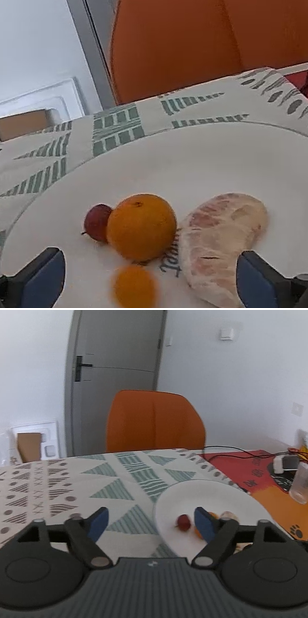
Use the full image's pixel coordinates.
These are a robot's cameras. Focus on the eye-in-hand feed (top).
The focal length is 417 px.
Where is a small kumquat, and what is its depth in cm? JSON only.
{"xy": [135, 288], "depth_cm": 21.3}
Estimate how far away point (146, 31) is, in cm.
73.0
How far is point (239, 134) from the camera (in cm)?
29.6
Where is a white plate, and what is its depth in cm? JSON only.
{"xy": [304, 147], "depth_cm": 25.1}
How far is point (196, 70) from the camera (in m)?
0.75
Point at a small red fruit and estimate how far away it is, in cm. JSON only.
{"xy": [98, 222], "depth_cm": 26.7}
